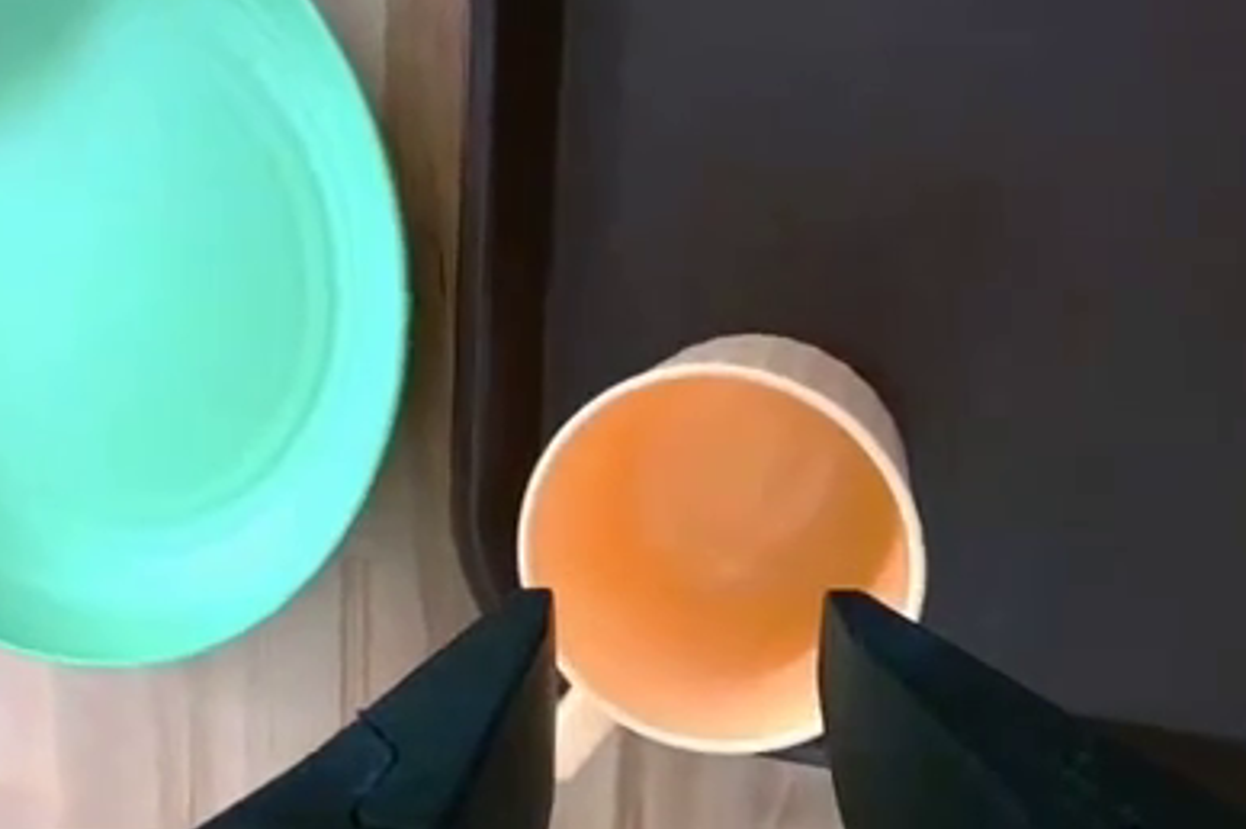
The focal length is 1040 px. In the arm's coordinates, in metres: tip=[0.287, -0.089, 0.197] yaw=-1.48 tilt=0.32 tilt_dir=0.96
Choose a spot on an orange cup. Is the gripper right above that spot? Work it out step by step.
Orange cup: at (720, 547)
Spot straight below the gripper: (816, 437)
Offset right in the picture ≈ -0.028 m
Offset up in the picture ≈ -0.034 m
Picture right, in the arm's axes = (cos(yaw), sin(yaw)) = (cos(-1.48), sin(-1.48)) = (0.091, -0.996)
Picture up, in the arm's axes = (-sin(yaw), cos(yaw)) = (0.996, 0.091)
Move = offset right × picture right + offset up × picture up = -0.028 × (0.091, -0.996) + (-0.034) × (0.996, 0.091) = (-0.036, 0.025) m
New position = tip + move = (0.287, -0.089) + (-0.036, 0.025) = (0.251, -0.064) m
Length of the move = √((-0.036)² + 0.025²) = 0.044 m
Lined up (within 0.02 m)? 0.044 ≥ 0.02, so no
